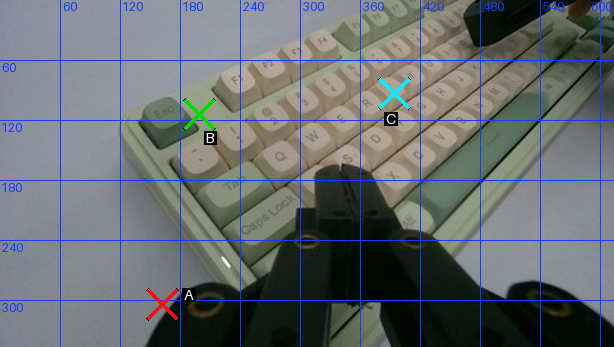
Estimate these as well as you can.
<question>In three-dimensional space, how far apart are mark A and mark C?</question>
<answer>The distance is about 150 millimetres.</answer>
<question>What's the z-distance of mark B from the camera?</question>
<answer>Depth: 149 millimetres.</answer>
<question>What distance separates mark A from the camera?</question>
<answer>I'd estimate 129 millimetres.</answer>
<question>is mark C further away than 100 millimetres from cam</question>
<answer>Yes</answer>
